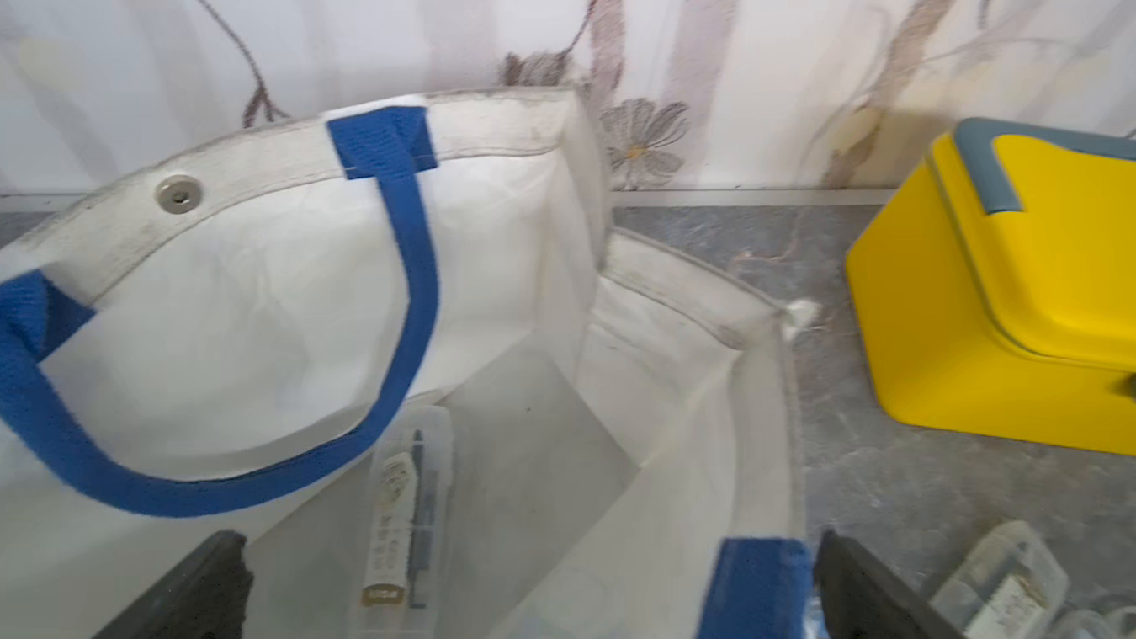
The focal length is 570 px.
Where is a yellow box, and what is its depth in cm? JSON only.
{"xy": [1086, 282], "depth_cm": 29.7}
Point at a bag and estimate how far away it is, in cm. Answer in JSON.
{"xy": [156, 384], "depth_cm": 22.1}
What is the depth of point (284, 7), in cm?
37.1
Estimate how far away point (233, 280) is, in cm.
24.0
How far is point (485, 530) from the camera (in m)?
0.34
